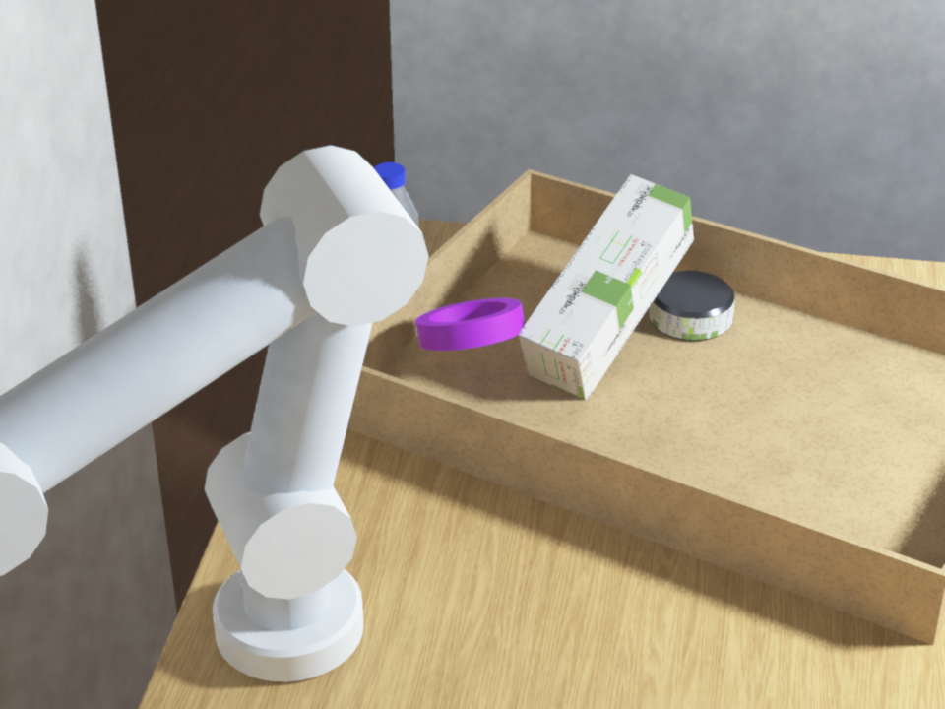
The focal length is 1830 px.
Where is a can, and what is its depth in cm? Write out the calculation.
Position in the image: (693, 306)
Opposite edges: (653, 301), (733, 309)
Size in pixels = sqrt((733 - 653)^2 + (309 - 301)^2) = 80 px
Physical size: about 8.0 cm
Depth = focal length * physical size / size in pixels = 1830 * 8.0 / 80 = 183.0 cm
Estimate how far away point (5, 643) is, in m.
1.874
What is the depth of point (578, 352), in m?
1.703
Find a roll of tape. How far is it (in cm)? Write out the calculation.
Position in the image: (472, 332)
Opposite edges: (417, 333), (522, 315)
Size in pixels = sqrt((522 - 417)^2 + (333 - 315)^2) = 107 px
Physical size: about 10.0 cm
Depth = focal length * physical size / size in pixels = 1830 * 10.0 / 107 = 171.0 cm
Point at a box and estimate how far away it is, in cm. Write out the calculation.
Position in the image: (607, 287)
Opposite edges: (543, 380), (670, 190)
Size in pixels = sqrt((670 - 543)^2 + (380 - 190)^2) = 229 px
Physical size: about 22.6 cm
Depth = focal length * physical size / size in pixels = 1830 * 22.6 / 229 = 180.6 cm
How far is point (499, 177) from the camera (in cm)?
232.8
